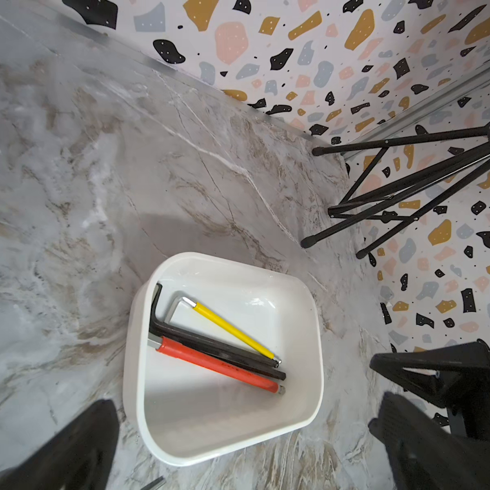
I need to line up with the glossy white storage box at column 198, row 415. How far sideways?
Answer: 54 mm left
In the tool frame, where vertically is the glossy white storage box compared with the gripper's line of pointing?
Answer: 185 mm down
What is the distance between the camera and the glossy white storage box?
Answer: about 291 mm
